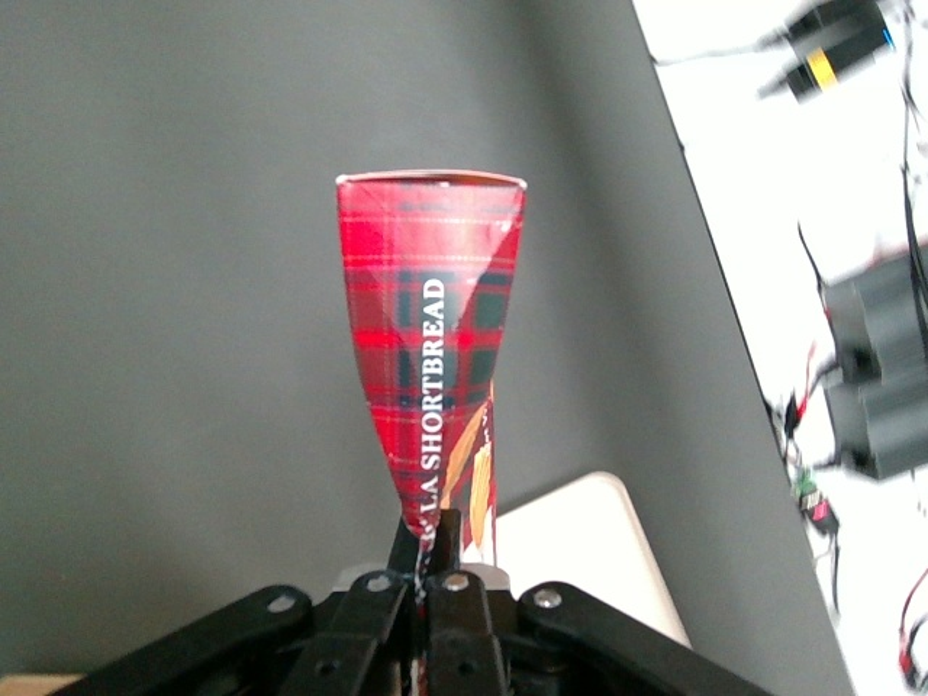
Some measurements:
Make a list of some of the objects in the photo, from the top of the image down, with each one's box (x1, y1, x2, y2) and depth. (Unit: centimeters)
black cable connector: [783, 393, 802, 441], 67.9 cm
white rectangular object: [497, 473, 690, 647], 65.9 cm

